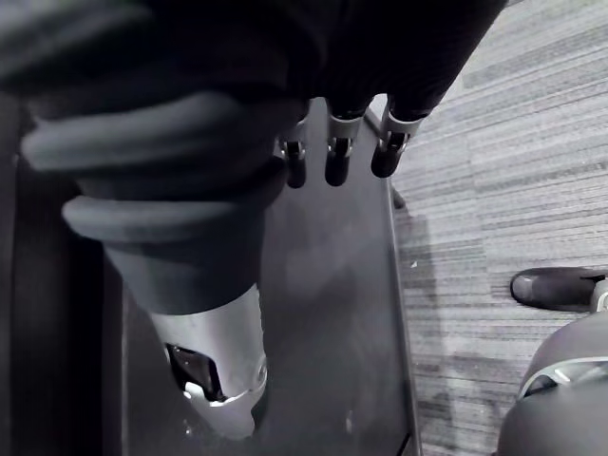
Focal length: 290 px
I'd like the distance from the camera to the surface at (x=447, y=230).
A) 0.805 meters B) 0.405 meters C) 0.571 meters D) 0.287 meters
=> C) 0.571 meters
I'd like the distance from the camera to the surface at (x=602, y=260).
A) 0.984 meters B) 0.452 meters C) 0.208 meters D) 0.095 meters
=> B) 0.452 meters
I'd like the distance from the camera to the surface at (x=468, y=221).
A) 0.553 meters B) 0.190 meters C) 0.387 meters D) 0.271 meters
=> A) 0.553 meters
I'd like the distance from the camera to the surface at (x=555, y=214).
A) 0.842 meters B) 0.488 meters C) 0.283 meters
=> B) 0.488 meters
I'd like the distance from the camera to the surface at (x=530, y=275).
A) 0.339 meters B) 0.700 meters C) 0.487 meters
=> C) 0.487 meters
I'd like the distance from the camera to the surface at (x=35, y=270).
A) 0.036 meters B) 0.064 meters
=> B) 0.064 meters
